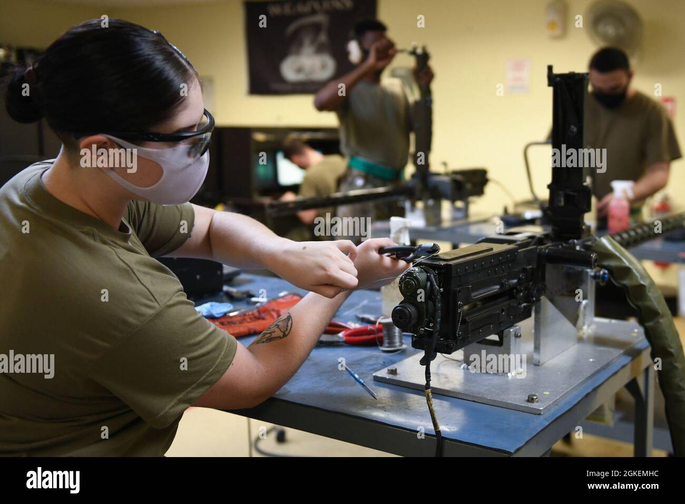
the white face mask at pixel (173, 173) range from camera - 1466 millimeters.
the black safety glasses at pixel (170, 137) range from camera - 1422 millimeters.
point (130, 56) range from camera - 1367 millimeters.
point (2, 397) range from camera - 1407 millimeters.
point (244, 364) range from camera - 1503 millimeters.
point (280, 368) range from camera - 1544 millimeters.
